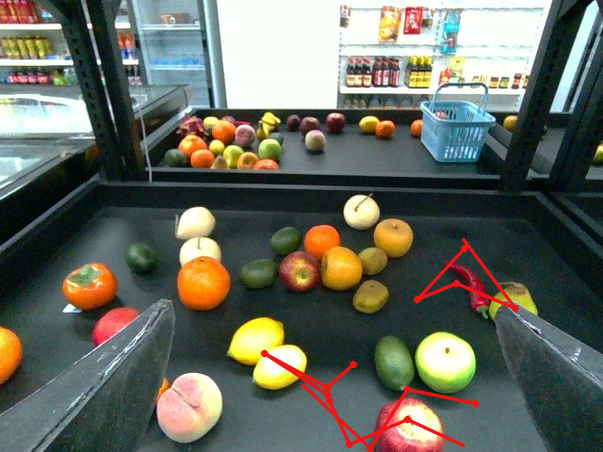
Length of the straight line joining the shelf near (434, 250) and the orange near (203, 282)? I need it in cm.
The shelf near (434, 250) and the orange near (203, 282) are 52.6cm apart.
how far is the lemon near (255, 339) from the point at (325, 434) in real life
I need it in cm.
A straight line from the point at (325, 434) to the lemon near (255, 339) would be 17.2cm long.
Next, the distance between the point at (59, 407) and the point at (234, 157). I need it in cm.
Taking depth into account, the point at (59, 407) and the point at (234, 157) are 127.9cm apart.
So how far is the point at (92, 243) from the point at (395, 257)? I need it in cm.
The Euclidean distance from the point at (92, 243) to the point at (395, 257) measures 71.6cm.
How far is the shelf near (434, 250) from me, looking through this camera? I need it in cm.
The shelf near (434, 250) appears at a camera distance of 87.2cm.
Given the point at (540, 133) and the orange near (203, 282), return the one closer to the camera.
Of the point at (540, 133) and the orange near (203, 282), the shallower in depth is the orange near (203, 282).
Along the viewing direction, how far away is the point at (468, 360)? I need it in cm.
The distance from the camera to the point at (468, 360) is 53.6cm.
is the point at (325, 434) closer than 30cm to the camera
No.
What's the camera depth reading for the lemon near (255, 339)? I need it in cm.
The distance between the lens and the lemon near (255, 339) is 59.1cm.
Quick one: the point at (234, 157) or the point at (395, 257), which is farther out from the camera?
Of the point at (395, 257) and the point at (234, 157), the camera is farther from the point at (234, 157).
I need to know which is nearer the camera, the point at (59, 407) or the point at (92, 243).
Looking at the point at (59, 407) and the point at (92, 243), what sits nearer the lens is the point at (59, 407).
